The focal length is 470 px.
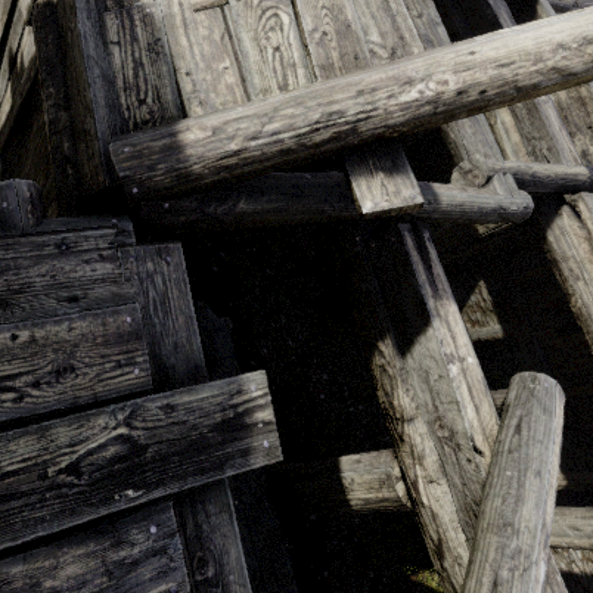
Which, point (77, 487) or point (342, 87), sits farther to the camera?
point (342, 87)

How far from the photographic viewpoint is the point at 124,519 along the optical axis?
231 cm

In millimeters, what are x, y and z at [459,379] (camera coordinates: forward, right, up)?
(3979, 1317, -657)

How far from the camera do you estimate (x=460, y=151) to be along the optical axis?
5.62 meters

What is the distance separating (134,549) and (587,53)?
3.77 metres

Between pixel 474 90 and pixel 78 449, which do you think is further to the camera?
pixel 474 90

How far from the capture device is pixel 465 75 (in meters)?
2.82

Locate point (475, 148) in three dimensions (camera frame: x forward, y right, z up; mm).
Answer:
(5549, 2101, 1770)

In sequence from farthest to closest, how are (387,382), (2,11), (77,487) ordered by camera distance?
(2,11) → (387,382) → (77,487)

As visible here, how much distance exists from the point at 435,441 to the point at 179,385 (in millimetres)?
2424

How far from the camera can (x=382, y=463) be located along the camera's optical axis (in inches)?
180

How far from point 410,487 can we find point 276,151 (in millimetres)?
3150

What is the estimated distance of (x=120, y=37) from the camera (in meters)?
3.10

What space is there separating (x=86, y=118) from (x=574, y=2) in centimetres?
2629

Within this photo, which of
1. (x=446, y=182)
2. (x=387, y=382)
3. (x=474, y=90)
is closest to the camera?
(x=474, y=90)

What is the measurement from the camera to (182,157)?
106 inches

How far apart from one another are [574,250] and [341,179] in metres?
4.63

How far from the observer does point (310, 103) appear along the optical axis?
2744mm

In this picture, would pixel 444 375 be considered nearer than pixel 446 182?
Yes

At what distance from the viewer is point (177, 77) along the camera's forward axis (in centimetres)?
312

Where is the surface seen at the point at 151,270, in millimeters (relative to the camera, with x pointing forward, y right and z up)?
(2733, -859, 162)

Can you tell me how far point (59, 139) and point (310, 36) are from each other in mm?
1919

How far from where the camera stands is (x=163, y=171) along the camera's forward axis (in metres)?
2.70
